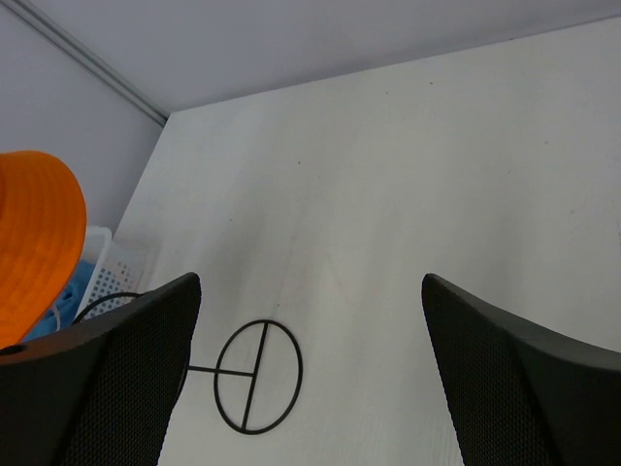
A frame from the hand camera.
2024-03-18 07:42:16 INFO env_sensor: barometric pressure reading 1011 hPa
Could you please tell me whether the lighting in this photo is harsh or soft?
Soft and rather dim
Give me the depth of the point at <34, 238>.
10.3 in
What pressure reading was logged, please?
1011 hPa
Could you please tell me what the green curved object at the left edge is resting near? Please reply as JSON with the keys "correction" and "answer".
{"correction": "The curved object at the left edge is orange, not green.", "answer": "It is near a white perforated basket."}
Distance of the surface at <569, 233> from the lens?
14.9 in
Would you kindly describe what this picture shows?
Two dark gripper fingers reach over a pale surface, with a black wire loop, a curved orange object and part of a white perforated basket on the left.
